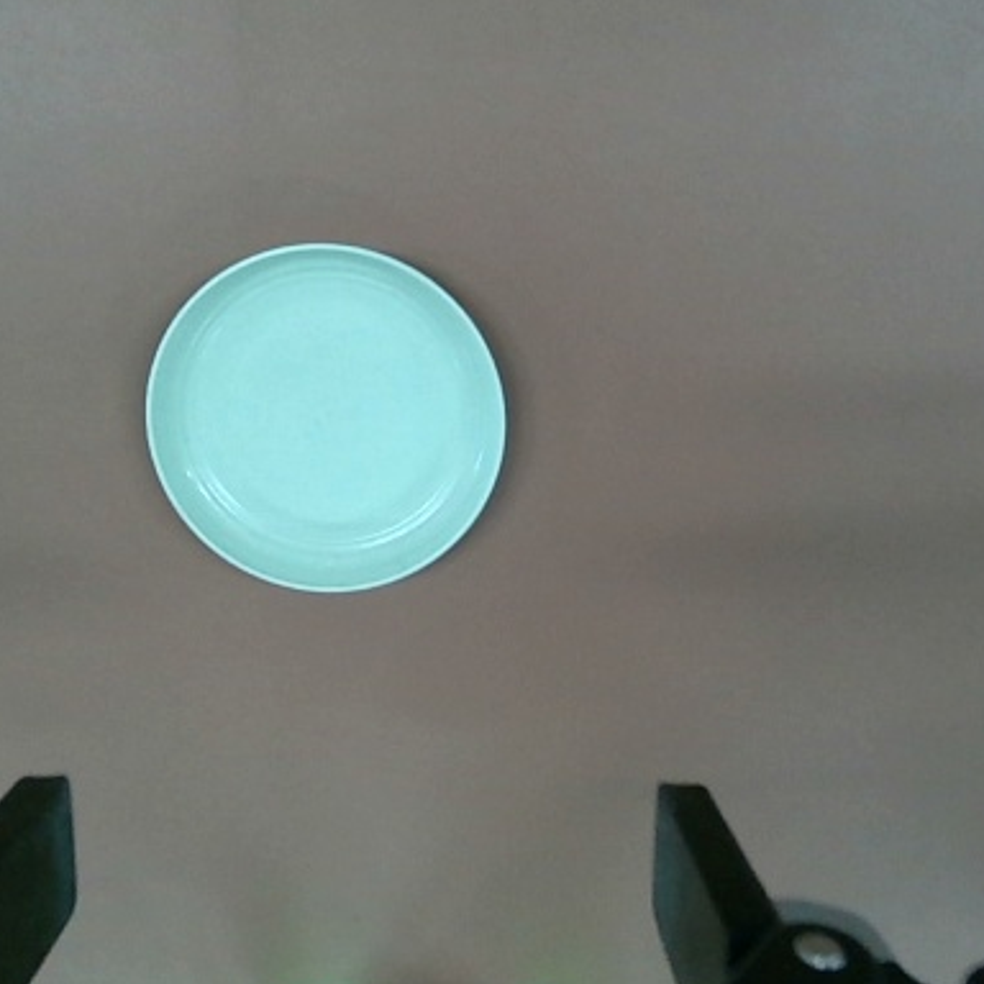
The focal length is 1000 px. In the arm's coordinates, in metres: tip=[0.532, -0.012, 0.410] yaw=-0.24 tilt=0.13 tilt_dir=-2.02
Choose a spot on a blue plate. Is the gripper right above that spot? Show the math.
Blue plate: at (326, 413)
Spot straight below the gripper: (433, 373)
Offset right in the image ≈ -0.061 m
Offset up in the image ≈ -0.023 m
Image right, in the arm's axes = (cos(yaw), sin(yaw)) = (cos(-0.24), sin(-0.24)) = (0.971, -0.238)
Image up, in the arm's axes = (-sin(yaw), cos(yaw)) = (0.238, 0.971)
Move = offset right × image right + offset up × image up = -0.061 × (0.971, -0.238) + (-0.023) × (0.238, 0.971) = (-0.065, -0.008) m
New position = tip + move = (0.532, -0.012) + (-0.065, -0.008) = (0.467, -0.020) m
Distance to move = √((-0.065)² + (-0.008)²) = 0.065 m
Lined up (within 0.02 m)? 0.065 ≥ 0.02, so no
